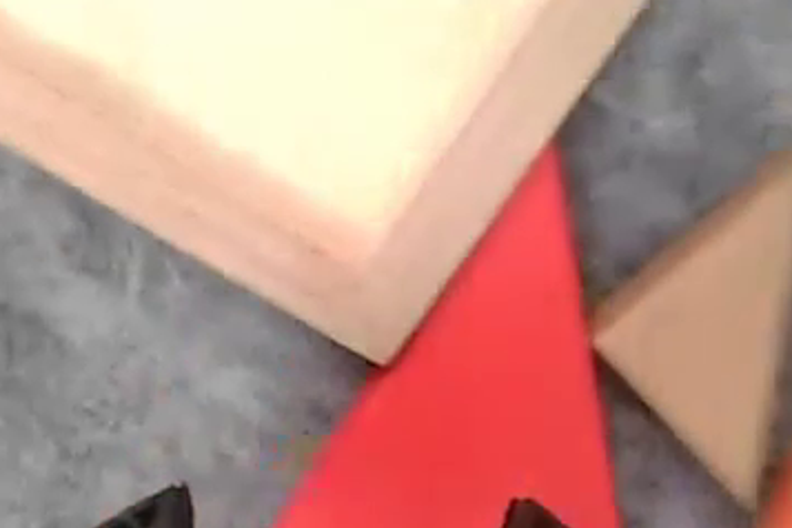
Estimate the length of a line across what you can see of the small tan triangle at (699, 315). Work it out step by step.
Real size ≈ 2.4 cm
Edge pixels: (607, 299), (786, 330)
Size in pixels = √((786 − 607)² + (330 − 299)²) = 182 px
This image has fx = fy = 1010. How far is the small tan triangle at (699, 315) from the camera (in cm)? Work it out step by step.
Distance = focal length × real size ÷ size in pixels = 1010 × 2.4 ÷ 182 = 13.3 cm
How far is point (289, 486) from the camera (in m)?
0.152
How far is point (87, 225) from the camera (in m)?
0.138
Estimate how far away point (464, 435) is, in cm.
14.3
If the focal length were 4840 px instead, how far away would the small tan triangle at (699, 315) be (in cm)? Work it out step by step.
Distance = focal length × real size ÷ size in pixels = 4840 × 2.4 ÷ 182 = 63.8 cm
